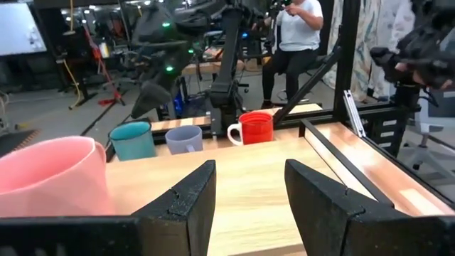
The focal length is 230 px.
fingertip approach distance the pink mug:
52 mm.
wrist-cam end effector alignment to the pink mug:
Left by 146 mm, then down by 41 mm.
